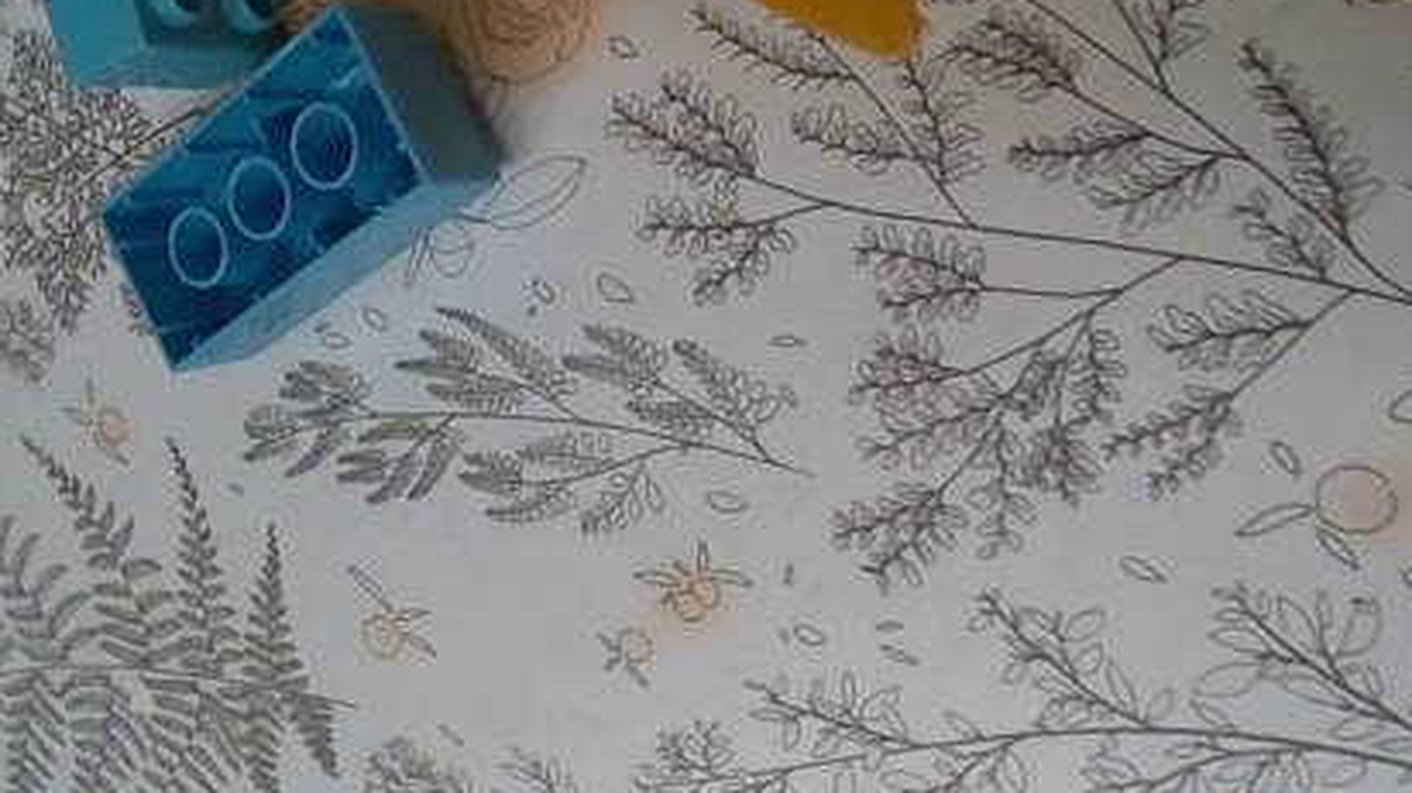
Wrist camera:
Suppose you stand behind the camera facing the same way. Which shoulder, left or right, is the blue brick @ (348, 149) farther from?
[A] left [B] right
[B] right
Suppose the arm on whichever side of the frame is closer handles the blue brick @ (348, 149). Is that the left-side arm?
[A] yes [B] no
[A] yes
